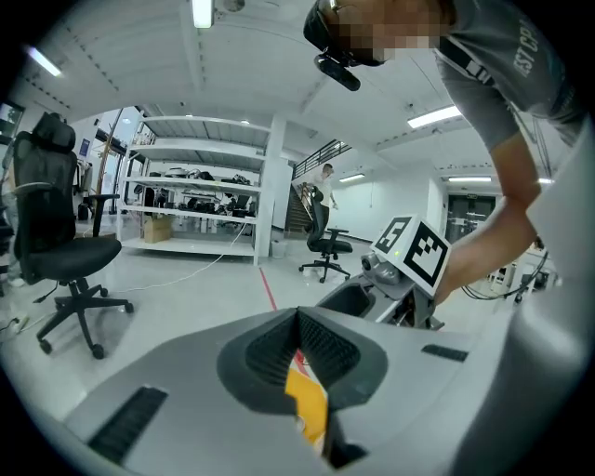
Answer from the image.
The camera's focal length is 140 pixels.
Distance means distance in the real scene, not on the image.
Query: What's the as-the-crow-flies distance from point (286, 173) to point (257, 111)?
Result: A straight line from point (286, 173) to point (257, 111) would be 2.42 meters long.
Query: Determine whether point (286, 173) is located at a distance greater than 2 meters from the camera. Write 1 for yes and 0 for no.
Result: 1
Query: Could you estimate how far point (405, 169) is from the camera?
Result: The estimated depth of point (405, 169) from the camera is 3.43 meters.
